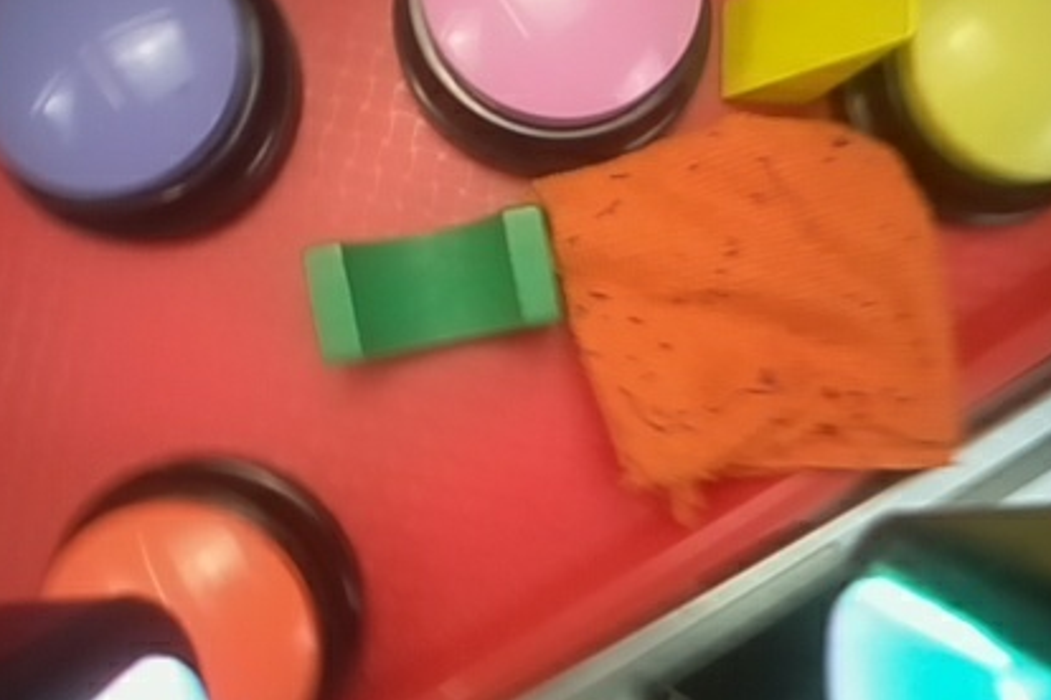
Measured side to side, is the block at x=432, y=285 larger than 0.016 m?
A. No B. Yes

B. Yes

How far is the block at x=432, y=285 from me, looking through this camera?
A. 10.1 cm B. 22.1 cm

B. 22.1 cm

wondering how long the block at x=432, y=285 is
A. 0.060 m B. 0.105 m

A. 0.060 m

